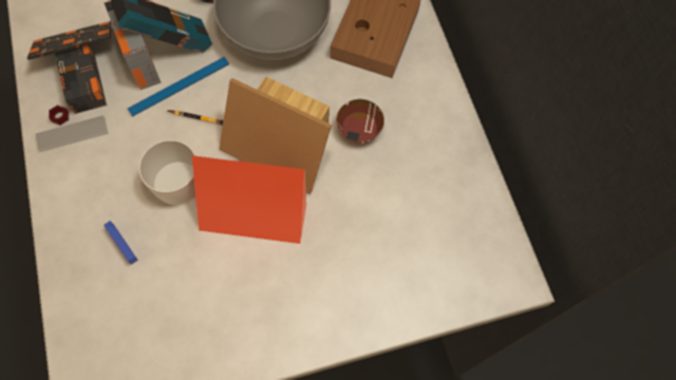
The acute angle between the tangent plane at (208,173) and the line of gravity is 26°.
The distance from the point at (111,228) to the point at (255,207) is 207 millimeters.
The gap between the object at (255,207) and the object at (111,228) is 92 millimeters.
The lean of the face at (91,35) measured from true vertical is 54°.
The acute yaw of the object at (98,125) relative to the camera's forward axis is 69°.
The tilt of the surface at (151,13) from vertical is 41°.
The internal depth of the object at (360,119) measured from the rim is 23 millimeters.
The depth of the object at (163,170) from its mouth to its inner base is 60 millimeters.
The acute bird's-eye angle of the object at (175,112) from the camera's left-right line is 13°.
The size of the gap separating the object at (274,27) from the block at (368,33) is 19 millimeters.
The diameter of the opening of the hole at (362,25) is 24 millimeters.
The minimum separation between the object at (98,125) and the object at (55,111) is 7 millimeters.
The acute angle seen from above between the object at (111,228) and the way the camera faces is 41°.
